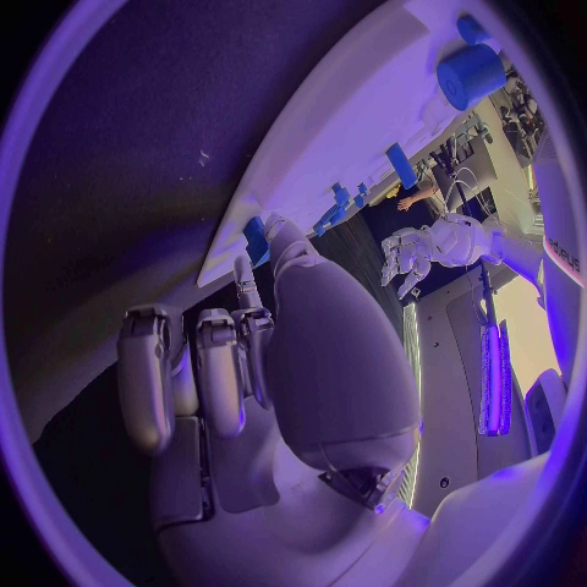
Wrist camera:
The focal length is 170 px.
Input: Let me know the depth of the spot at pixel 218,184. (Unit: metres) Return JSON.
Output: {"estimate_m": 0.07}
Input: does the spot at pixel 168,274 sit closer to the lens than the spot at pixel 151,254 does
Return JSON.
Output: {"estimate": false}
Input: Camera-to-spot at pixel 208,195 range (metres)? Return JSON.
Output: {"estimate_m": 0.08}
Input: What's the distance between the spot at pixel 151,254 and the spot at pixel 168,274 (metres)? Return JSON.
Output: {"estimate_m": 0.03}
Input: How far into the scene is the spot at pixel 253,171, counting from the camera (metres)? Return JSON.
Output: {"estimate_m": 0.08}
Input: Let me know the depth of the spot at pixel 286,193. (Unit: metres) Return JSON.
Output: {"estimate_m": 0.09}
